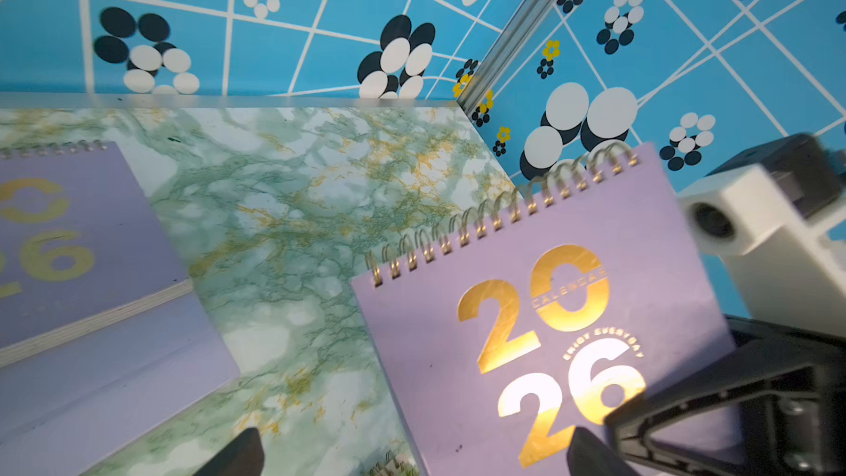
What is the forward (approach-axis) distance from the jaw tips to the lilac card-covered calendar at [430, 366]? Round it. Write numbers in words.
Five centimetres.
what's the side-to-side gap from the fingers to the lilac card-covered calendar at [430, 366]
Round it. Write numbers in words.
Right one centimetre.
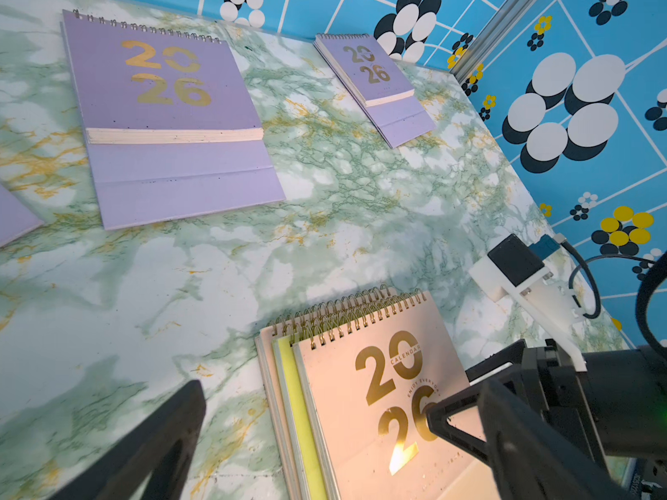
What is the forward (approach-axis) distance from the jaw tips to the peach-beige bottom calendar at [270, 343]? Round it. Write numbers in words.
Ten centimetres.
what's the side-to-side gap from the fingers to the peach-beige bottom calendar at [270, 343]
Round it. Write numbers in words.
Left five centimetres.
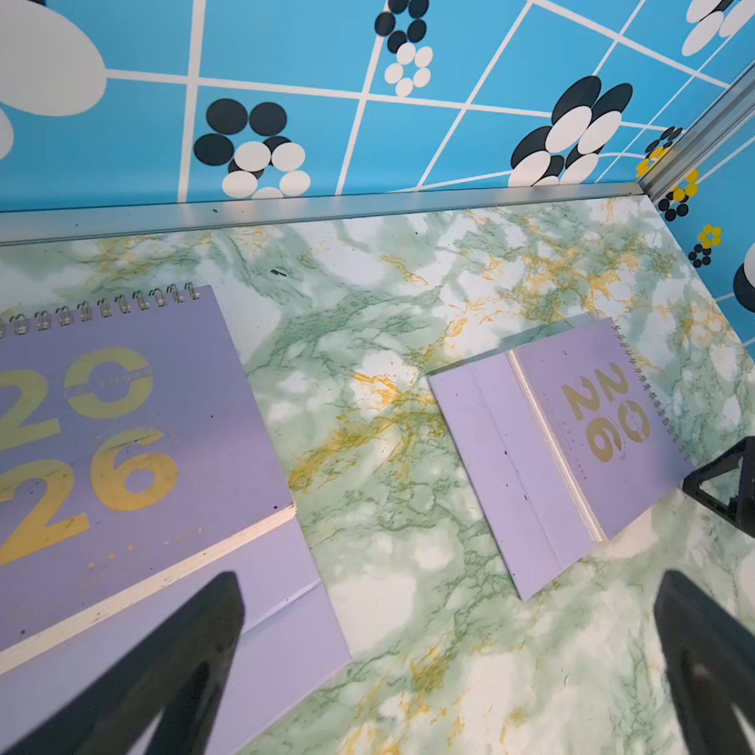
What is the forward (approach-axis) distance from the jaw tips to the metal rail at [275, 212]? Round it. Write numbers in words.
Twenty-eight centimetres.
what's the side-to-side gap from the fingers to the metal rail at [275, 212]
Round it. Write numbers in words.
Left thirteen centimetres.
